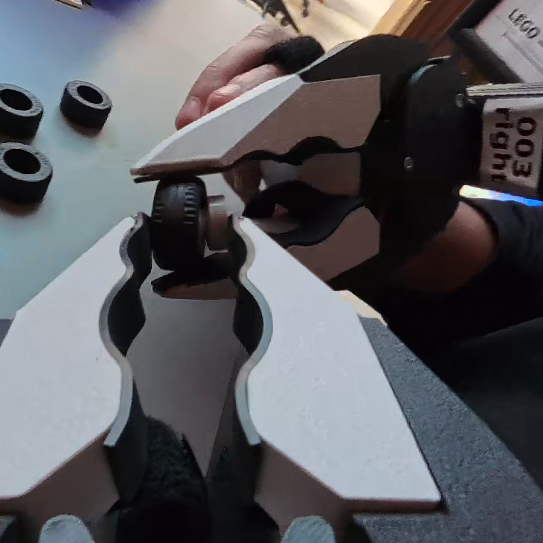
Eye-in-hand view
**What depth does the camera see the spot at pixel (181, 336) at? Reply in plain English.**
Judging by eye, the spot at pixel (181, 336) is 22.0 cm from the camera.

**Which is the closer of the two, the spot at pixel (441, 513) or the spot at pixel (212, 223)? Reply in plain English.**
Out of the spot at pixel (441, 513) and the spot at pixel (212, 223), closest to the camera is the spot at pixel (441, 513).

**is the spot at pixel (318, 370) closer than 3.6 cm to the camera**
nope

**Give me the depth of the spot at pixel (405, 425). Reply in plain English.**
The spot at pixel (405, 425) is at a depth of 7.8 cm.

